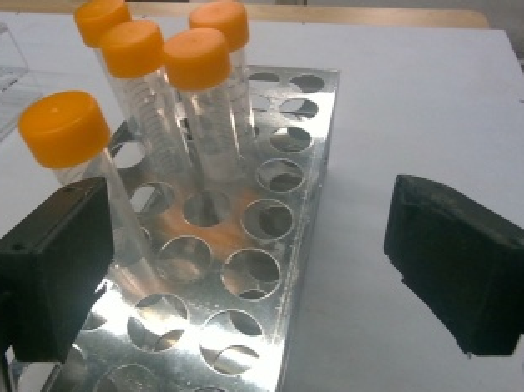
Compared to 3.2 centimeters, is the orange cap at column 62, row 127 wider? Yes or no? -> no
Need to know the nearer one: the orange cap at column 62, row 127 or the orange-capped tube at column 94, row 20. -> orange cap
